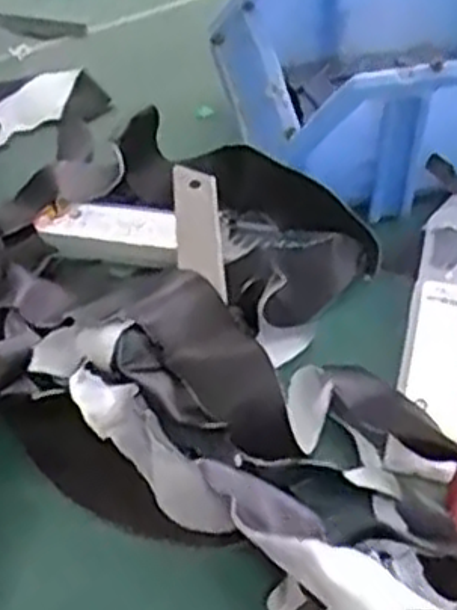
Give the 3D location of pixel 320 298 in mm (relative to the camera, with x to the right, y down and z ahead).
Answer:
(38, -3, 388)

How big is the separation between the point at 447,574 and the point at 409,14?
11.57 inches

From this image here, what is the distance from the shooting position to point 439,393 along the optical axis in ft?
1.151

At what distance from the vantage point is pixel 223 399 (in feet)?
1.119

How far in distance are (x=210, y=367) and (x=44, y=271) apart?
0.097 metres

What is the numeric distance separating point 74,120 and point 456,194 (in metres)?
0.190

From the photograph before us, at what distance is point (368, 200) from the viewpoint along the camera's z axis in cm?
41.7

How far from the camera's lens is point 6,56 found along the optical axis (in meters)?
0.504

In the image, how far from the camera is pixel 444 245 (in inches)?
15.67

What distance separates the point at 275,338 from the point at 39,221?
0.374ft

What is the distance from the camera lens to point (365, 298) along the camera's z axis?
1.284ft

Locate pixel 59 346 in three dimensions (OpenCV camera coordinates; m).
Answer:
(-0.064, 0.016, 0.367)

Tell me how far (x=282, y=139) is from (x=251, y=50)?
64 millimetres

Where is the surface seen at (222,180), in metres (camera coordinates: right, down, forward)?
(-0.002, -0.055, 0.421)

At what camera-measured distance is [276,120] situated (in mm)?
403

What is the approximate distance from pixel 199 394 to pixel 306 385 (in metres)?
0.041

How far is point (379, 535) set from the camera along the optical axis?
307 millimetres

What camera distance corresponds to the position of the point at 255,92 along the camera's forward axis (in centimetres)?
42.0
